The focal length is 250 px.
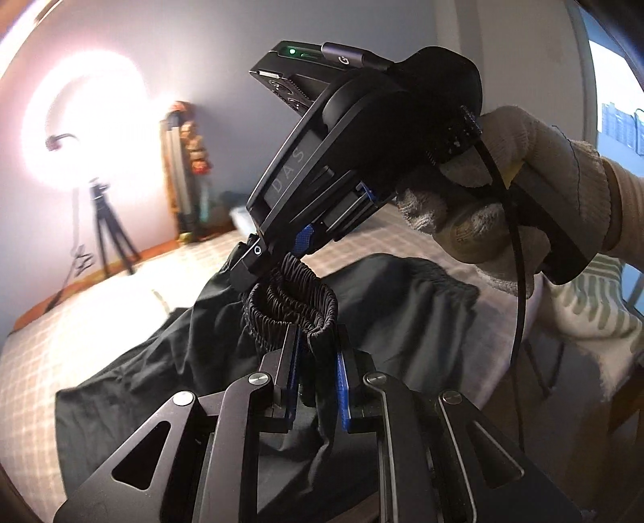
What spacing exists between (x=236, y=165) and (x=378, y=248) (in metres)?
0.399

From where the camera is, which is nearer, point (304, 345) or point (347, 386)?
point (347, 386)

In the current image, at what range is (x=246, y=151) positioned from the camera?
559mm

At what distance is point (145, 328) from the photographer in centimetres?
28.8

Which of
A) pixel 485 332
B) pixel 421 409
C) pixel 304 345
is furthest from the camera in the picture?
pixel 485 332

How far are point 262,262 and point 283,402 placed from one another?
8.6cm

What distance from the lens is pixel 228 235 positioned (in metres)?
0.519

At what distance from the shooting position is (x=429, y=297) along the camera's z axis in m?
0.295

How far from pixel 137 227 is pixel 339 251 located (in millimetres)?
465

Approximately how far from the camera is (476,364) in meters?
0.227

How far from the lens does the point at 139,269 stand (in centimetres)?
41.8

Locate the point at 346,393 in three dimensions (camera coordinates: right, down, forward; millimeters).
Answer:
(9, 41, 73)

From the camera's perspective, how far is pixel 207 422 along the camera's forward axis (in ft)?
0.199

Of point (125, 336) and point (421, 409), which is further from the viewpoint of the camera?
point (125, 336)

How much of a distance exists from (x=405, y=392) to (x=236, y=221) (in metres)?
0.514

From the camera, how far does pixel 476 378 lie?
8.36 inches

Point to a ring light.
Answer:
(86, 120)

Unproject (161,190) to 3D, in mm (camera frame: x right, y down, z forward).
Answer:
(-365, -179, 471)
